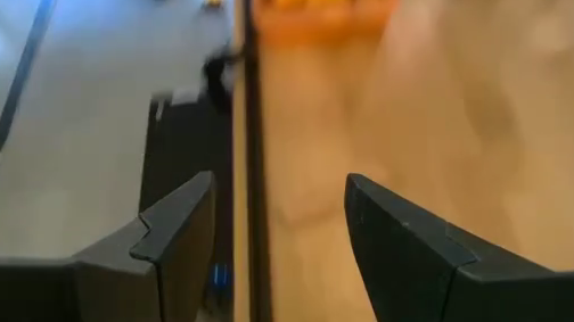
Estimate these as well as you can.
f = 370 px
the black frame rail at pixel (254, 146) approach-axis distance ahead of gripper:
32.0 centimeters
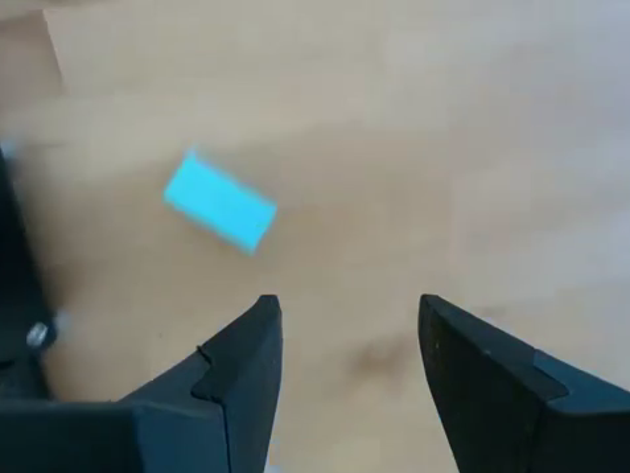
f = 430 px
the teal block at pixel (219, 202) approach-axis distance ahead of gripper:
15.0 centimeters
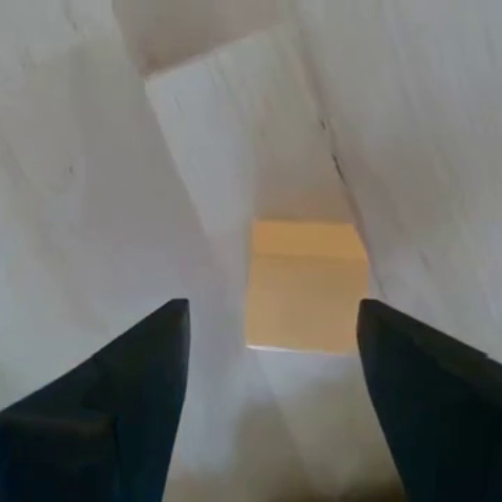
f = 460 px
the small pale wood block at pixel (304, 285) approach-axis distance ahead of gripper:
2.3 centimeters
